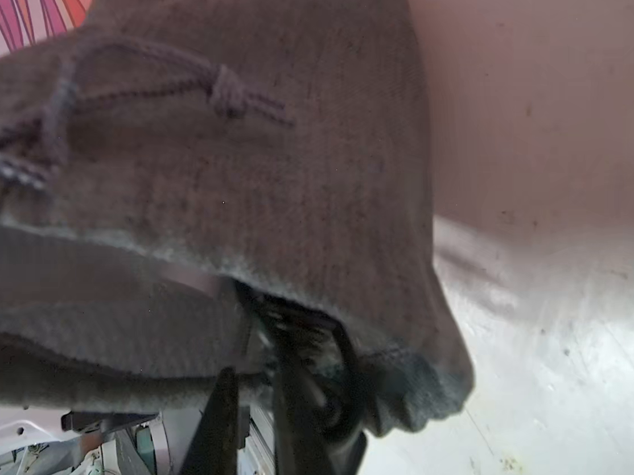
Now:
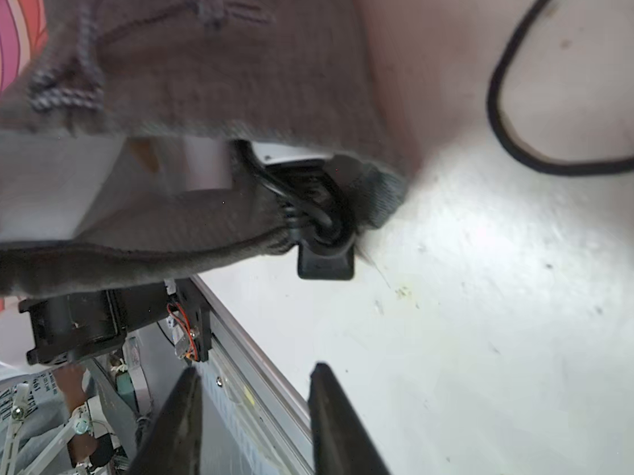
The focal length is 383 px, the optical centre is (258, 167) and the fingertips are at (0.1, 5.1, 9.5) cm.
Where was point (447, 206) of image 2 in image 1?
[581, 388]
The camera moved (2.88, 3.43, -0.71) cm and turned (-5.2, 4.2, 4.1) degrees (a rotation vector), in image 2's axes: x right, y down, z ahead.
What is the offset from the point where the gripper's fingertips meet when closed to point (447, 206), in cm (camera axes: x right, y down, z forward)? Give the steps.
Same point in image 1: (581, 388)
Lens distortion: small, but non-square pixels can throw off triangulation
Estimated depth ≈ 14.5 cm
Right of the camera = (x - centre x) × depth / focal length = (447 - 258) × 14.5 / 383 = 7.2 cm
Down from the camera = (y - centre y) × depth / focal length = (206 - 167) × 14.5 / 383 = 1.5 cm
Offset = (right, down, depth) - fingertips = (7.2, 1.5, 14.5) - (0.1, 5.1, 9.5) = (7.1, -3.6, 5.0) cm
If I closed now, would that point be between the fingertips? no
